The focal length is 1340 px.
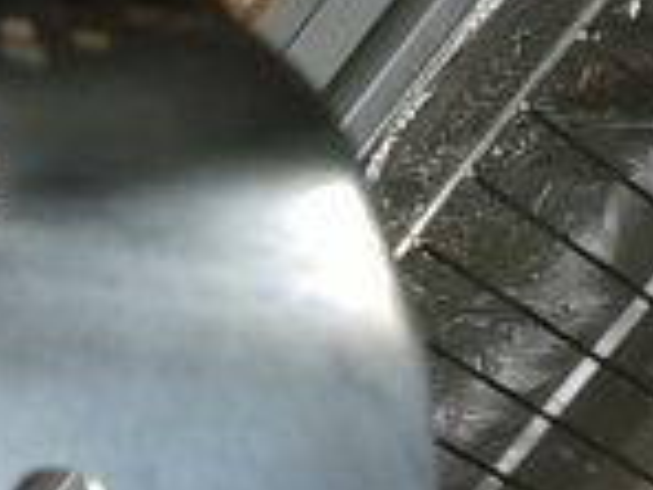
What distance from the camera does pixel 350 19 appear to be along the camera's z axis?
12.53 inches

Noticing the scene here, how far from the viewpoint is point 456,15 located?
0.311 metres

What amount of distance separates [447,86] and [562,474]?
14.5 centimetres

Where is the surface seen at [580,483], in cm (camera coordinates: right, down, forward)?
(7.5, 7.0, 41.2)

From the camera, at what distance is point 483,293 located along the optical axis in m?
0.368

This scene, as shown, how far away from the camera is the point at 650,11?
0.339m

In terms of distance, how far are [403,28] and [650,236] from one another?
105 millimetres

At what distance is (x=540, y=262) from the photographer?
1.212ft

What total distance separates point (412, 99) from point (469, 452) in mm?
124

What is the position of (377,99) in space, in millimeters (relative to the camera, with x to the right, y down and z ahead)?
(12, -34, 317)

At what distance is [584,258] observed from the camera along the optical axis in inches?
14.54

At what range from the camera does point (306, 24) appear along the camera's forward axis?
12.56 inches

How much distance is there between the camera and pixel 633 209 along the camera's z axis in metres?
0.372

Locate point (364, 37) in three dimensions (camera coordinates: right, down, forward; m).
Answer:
(0.009, -0.049, 0.318)

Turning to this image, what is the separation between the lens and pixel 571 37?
1.061 feet
